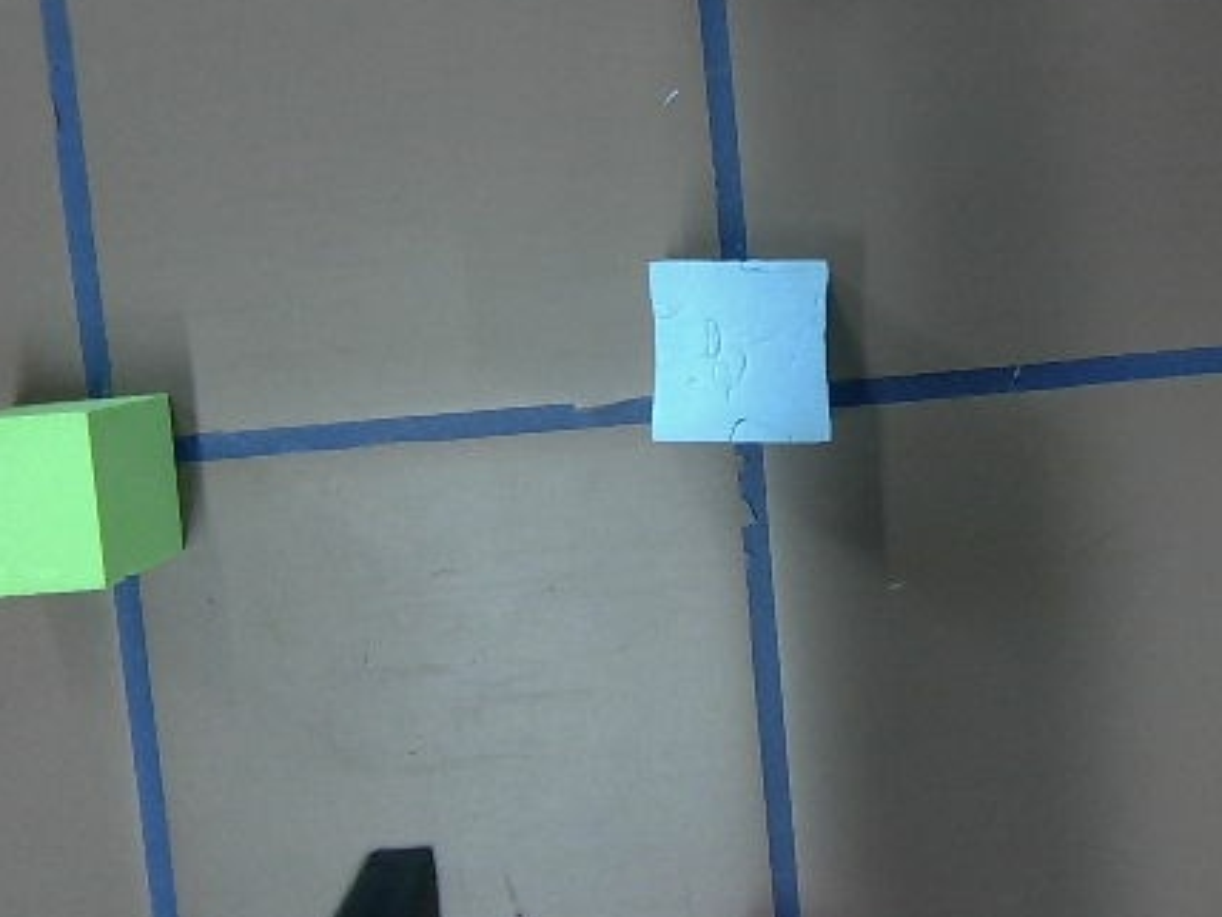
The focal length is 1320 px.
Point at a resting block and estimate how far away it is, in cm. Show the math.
Position in the image: (44, 496)
Opposite edges: (38, 405), (57, 589)
Span in pixels = sqrt((57 - 38)^2 + (589 - 405)^2) = 185 px
True span: about 6.2 cm
Depth = focal length * true span / span in pixels = 1320 * 6.2 / 185 = 44.2 cm
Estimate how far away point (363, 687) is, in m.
0.503
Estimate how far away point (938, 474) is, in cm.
49.2
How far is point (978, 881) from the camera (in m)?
0.505
